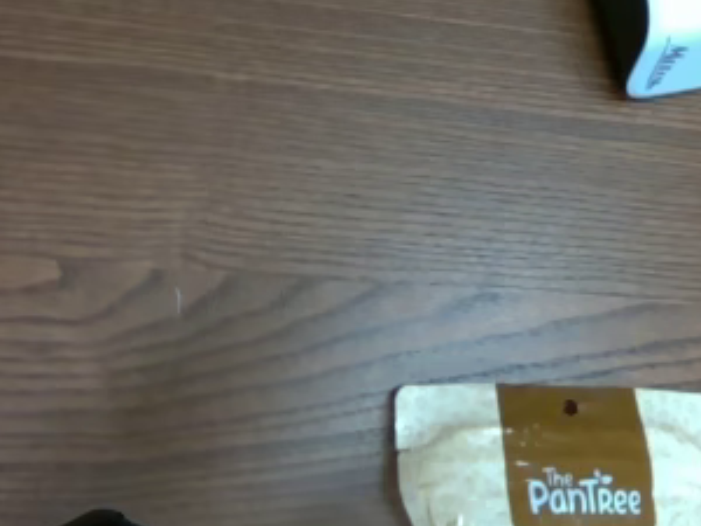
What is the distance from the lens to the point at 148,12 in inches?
14.65

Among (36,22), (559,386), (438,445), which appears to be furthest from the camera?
(36,22)

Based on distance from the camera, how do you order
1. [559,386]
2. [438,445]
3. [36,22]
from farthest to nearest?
[36,22] → [559,386] → [438,445]

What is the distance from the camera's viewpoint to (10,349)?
1.110 feet

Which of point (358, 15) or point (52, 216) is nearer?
point (52, 216)

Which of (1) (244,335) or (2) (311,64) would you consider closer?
(1) (244,335)

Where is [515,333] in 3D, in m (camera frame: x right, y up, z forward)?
(0.077, -0.033, 0.346)

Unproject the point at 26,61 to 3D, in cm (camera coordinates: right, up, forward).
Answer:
(-13.6, 8.7, 36.5)

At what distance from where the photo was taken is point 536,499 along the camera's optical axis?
295 mm

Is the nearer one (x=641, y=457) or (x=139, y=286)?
(x=641, y=457)

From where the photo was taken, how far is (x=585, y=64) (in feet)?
1.234

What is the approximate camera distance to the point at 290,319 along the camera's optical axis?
0.345 m

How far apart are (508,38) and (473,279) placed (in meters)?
0.125

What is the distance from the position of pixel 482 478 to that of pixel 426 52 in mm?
204

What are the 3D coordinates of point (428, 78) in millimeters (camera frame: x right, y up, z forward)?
(39, 89, 371)

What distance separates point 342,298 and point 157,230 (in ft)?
0.274

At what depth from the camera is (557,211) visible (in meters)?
0.359

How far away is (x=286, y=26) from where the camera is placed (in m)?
0.374

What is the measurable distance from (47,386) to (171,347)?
0.049m

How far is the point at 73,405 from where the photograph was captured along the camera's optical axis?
0.334 m

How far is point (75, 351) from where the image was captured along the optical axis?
339 millimetres

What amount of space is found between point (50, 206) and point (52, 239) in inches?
0.56

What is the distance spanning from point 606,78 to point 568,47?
0.025 meters
